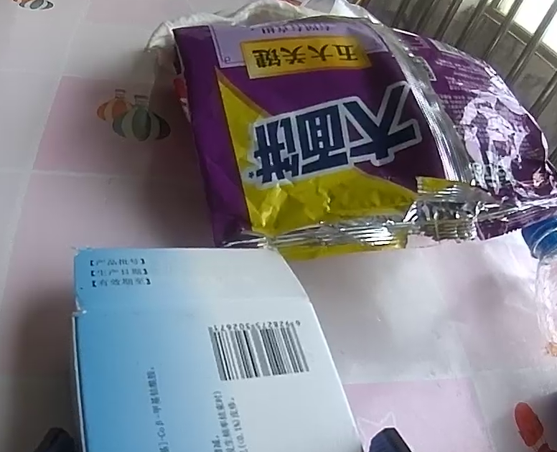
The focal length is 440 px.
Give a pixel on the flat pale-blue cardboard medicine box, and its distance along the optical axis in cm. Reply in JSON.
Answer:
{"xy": [217, 450], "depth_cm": 8.1}

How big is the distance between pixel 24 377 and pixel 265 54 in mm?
150

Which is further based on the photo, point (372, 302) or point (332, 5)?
point (332, 5)

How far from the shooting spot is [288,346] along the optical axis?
0.354 ft

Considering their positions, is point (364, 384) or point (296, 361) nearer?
point (296, 361)

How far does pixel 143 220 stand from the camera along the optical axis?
17.6 centimetres

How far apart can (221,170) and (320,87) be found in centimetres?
5.3

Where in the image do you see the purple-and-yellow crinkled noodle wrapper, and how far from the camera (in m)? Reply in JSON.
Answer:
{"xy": [330, 126], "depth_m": 0.162}

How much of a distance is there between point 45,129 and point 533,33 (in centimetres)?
130.9

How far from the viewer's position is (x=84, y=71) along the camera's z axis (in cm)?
24.8

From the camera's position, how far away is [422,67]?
0.604 feet

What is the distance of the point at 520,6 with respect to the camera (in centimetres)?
108.3

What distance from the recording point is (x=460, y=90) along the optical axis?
0.189m

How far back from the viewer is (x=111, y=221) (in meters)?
0.169

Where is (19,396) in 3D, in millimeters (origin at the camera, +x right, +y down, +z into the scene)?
(-76, 48, 107)

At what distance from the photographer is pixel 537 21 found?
102.8cm

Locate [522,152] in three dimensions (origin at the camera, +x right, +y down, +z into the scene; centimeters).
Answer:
(11.9, -4.1, 19.1)

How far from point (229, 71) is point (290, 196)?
61mm

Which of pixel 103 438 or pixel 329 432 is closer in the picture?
pixel 103 438
